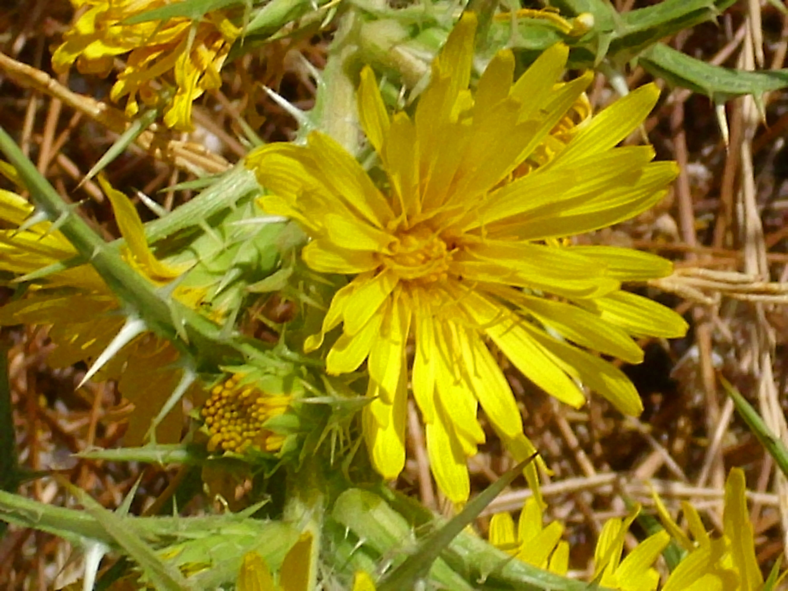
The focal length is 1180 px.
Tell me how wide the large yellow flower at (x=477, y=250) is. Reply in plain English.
Edge to edge, the large yellow flower at (x=477, y=250) spans 1.4 in.

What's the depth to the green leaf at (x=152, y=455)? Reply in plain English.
The estimated depth of the green leaf at (x=152, y=455) from the camera is 4.0 in.

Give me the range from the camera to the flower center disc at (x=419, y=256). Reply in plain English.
Seen from the camera, the flower center disc at (x=419, y=256) lies at a depth of 4.1 in.

